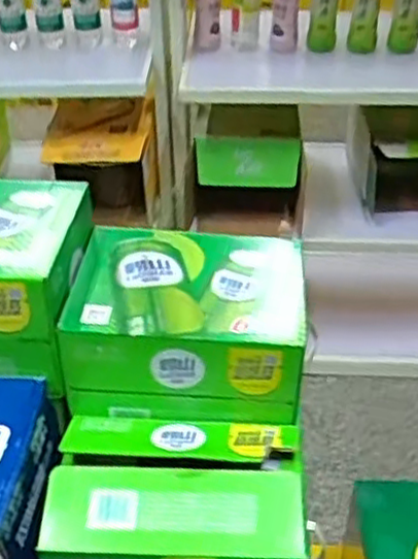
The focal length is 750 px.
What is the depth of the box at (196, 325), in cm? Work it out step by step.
Endpoints: (56, 325), (305, 325)
True size ≈ 30.9 cm
Size in pixels = 305 − 56 = 249 px
Distance from the camera = focal length × true size ÷ size in pixels = 750 × 30.9 ÷ 249 = 93.1 cm
